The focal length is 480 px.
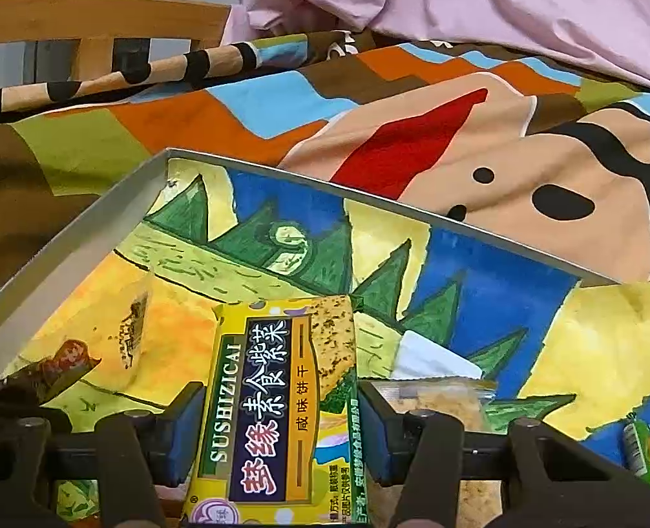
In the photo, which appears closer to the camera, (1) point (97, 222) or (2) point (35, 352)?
(2) point (35, 352)

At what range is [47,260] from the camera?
8.31 inches

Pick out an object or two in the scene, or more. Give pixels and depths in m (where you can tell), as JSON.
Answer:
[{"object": "small green packet", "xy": [646, 452], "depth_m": 0.188}, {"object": "crumbly biscuit pack", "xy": [436, 401]}, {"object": "yellow seaweed cracker packet", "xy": [274, 407], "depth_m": 0.128}]

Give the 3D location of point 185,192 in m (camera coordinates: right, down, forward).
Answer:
(-0.088, -0.046, 0.296)

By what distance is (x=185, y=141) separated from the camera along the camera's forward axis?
32.9cm

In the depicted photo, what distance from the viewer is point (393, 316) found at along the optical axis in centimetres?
25.5

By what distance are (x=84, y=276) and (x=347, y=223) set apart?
0.154m

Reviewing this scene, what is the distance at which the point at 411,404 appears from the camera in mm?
178

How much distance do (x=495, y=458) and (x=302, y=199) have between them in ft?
0.723

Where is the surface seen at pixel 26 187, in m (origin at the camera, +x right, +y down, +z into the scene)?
(-0.170, -0.045, 0.237)

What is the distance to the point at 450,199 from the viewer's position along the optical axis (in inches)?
11.74

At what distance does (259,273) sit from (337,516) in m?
0.175

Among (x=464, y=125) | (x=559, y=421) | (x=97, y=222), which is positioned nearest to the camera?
(x=559, y=421)

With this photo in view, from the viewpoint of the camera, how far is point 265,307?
0.160 m

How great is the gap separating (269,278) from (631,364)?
21.7cm

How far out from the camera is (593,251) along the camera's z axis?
0.283 m

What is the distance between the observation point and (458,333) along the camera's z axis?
25.3cm

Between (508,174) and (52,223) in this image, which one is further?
(508,174)
